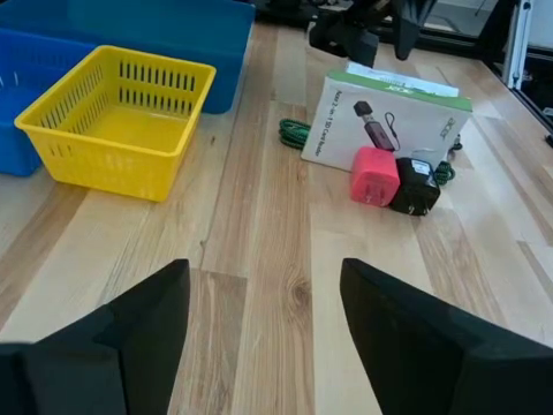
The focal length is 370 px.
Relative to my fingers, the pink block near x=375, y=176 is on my right.
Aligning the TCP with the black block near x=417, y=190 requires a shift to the right.
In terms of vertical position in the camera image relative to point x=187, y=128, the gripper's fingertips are further down.
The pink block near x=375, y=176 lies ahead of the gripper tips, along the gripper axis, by 194 mm.
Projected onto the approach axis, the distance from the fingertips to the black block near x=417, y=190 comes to 189 mm.
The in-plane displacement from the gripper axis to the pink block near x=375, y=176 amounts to 101 mm to the right and 21 mm down.
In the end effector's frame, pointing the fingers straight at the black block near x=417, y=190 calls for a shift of 135 mm to the right and 31 mm down.
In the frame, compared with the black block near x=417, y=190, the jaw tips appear lower.
